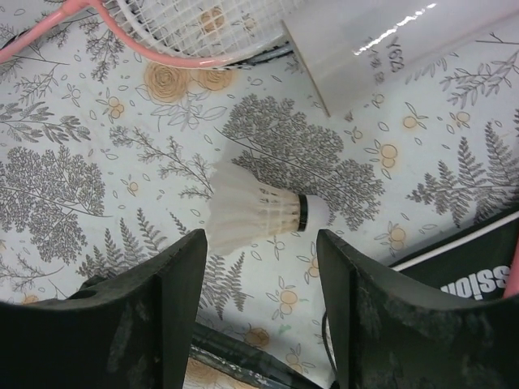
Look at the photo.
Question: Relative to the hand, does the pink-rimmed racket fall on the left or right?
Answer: left

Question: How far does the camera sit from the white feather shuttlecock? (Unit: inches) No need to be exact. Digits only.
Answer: 9

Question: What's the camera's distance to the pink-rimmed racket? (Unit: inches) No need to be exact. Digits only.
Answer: 10

